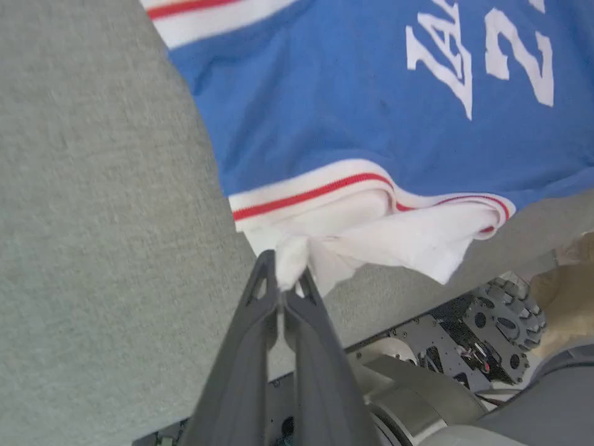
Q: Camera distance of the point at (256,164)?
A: About 14.3cm.
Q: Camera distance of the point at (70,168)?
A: About 12.1cm.
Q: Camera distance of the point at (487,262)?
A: About 22.5cm.
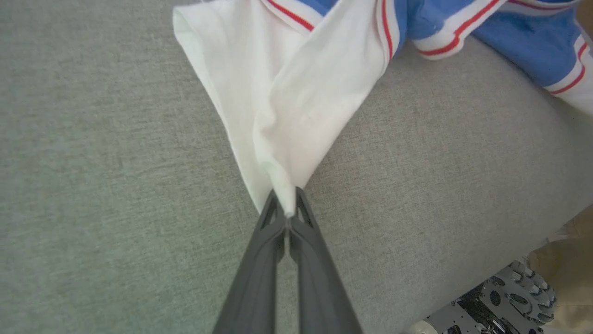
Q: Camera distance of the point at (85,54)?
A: About 10.8cm.
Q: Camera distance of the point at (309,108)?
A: About 12.5cm.
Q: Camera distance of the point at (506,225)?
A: About 16.5cm.
